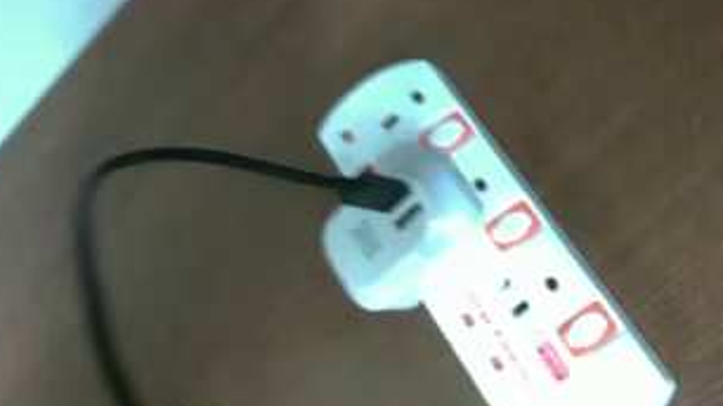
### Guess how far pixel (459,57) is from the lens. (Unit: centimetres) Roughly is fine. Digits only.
38

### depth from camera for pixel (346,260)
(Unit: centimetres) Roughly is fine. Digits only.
33

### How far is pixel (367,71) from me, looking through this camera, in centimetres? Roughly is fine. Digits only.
41

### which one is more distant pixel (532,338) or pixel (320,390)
pixel (320,390)

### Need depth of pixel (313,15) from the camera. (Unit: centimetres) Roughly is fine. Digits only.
43

